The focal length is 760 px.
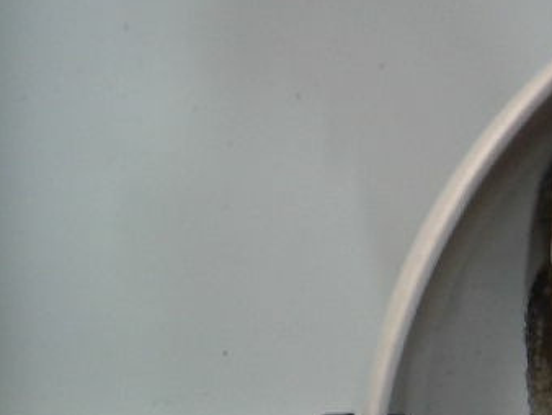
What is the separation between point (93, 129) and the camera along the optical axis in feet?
0.69

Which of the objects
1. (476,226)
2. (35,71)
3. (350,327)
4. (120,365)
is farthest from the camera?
(350,327)

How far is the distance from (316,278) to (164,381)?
5.6cm

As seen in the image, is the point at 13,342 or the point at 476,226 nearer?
the point at 476,226

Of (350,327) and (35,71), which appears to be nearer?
(35,71)

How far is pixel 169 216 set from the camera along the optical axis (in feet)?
0.73

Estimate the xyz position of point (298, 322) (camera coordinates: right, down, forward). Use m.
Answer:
(0.007, 0.037, 0.241)

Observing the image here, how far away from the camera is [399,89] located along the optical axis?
0.24 metres

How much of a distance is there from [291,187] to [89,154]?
6.1cm

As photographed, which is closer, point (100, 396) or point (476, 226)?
point (476, 226)

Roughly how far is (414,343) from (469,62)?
0.11 metres

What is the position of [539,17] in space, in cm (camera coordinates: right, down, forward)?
(8.7, -6.3, 24.7)

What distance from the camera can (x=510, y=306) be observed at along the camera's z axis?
0.604ft

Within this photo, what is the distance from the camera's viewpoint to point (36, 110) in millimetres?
206

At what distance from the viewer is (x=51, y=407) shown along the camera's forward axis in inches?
8.74

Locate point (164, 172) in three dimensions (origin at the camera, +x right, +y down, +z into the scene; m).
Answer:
(-0.032, -0.010, 0.219)

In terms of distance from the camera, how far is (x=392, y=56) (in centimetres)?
23.4

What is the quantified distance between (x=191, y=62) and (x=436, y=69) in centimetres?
7.9

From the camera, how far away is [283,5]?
0.22m

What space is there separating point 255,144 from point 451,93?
0.221 feet

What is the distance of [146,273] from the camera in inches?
8.79

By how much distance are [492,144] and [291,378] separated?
116 mm

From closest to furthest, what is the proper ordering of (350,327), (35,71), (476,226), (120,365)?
(476,226), (35,71), (120,365), (350,327)
